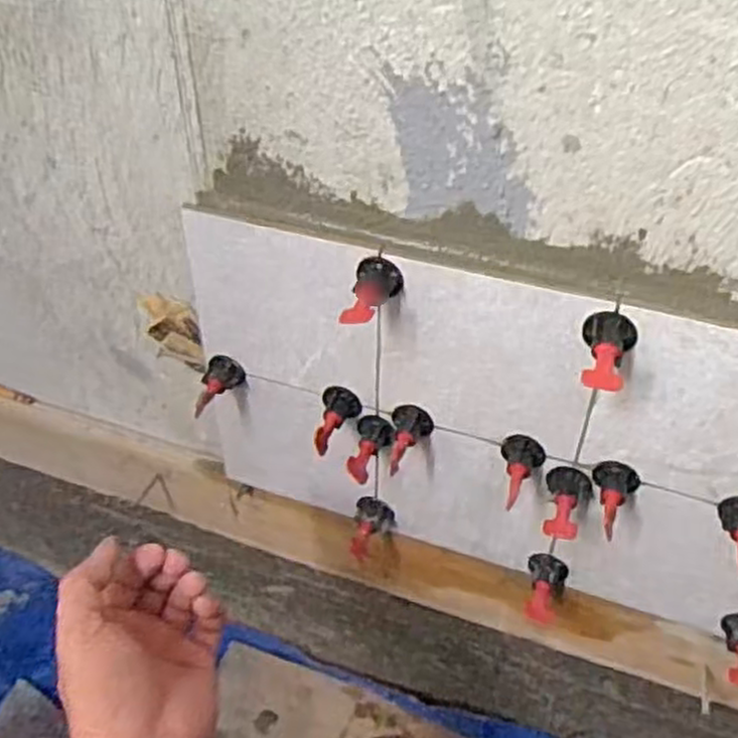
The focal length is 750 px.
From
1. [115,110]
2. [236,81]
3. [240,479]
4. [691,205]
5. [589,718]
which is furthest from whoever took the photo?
[589,718]

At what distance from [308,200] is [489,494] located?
27.6 cm

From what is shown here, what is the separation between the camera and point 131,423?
75.5 centimetres

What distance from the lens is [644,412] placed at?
1.639 feet

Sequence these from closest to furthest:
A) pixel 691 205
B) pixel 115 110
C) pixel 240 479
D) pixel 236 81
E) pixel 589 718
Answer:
pixel 691 205
pixel 236 81
pixel 115 110
pixel 240 479
pixel 589 718

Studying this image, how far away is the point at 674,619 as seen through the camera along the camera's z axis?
24.96 inches

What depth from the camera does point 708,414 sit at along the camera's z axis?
0.482 m

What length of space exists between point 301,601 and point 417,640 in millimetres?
138

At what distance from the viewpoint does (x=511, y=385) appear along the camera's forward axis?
20.61 inches

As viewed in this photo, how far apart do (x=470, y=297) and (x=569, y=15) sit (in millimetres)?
182

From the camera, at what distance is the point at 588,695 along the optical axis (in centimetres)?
81.4

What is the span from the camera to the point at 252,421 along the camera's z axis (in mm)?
655

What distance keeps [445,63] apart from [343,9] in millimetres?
64

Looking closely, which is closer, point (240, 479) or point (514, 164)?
point (514, 164)

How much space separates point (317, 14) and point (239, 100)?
3.30 inches

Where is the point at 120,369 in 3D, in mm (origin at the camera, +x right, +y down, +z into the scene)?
(-232, -3, 711)

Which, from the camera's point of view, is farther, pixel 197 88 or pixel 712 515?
pixel 712 515

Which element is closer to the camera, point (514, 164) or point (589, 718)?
point (514, 164)

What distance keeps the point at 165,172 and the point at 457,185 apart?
0.695 ft

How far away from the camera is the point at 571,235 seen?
44.8cm

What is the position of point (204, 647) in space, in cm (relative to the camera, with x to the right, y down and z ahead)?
(-10.0, 16.8, 48.5)

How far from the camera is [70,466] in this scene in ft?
2.728

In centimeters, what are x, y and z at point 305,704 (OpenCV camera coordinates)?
(-7.8, 40.8, 98.5)
